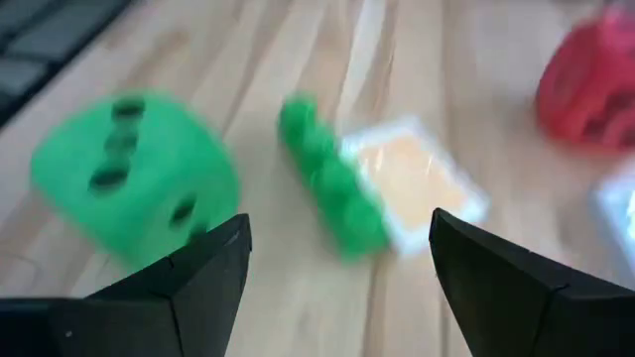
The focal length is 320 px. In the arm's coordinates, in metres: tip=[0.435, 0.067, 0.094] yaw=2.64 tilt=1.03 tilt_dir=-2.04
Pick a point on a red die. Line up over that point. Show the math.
Red die: pixel (585, 98)
Spot straight below the gripper: (340, 317)
Error right in the image ≈ 0.179 m
Error up in the image ≈ 0.131 m
Image right, in the arm's axes = (cos(yaw), sin(yaw)) = (cos(2.64), sin(2.64)) = (-0.877, 0.481)
Image up, in the arm's axes = (-sin(yaw), cos(yaw)) = (-0.481, -0.877)
Move = error right * image right + error up * image up = 0.179 * (-0.877, 0.481) + 0.131 * (-0.481, -0.877) = (-0.220, -0.029) m
Target = tip + move = (0.435, 0.067) + (-0.220, -0.029) = (0.215, 0.038) m
Length of the move = sqrt((-0.220)^2 + (-0.029)^2) = 0.222 m
Lined up already (within 0.02 m)? 0.222 >= 0.02, so no
